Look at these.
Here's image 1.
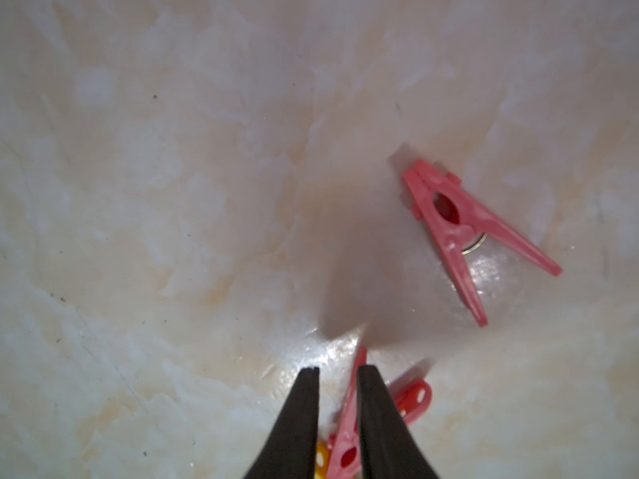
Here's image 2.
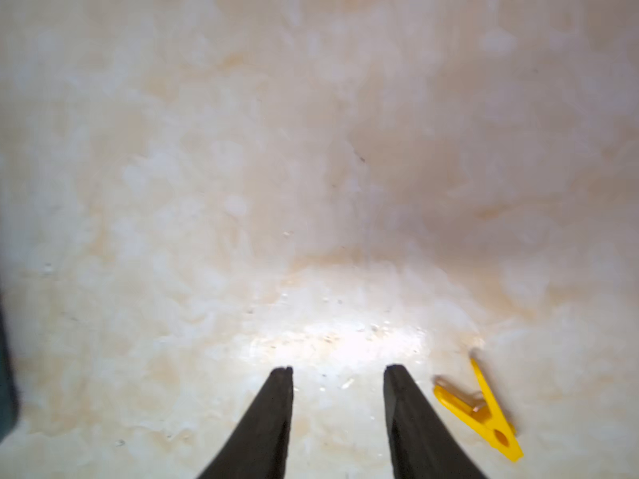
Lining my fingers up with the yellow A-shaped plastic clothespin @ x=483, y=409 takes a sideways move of 8.6 cm right.
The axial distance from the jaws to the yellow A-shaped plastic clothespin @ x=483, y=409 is 4.1 cm.
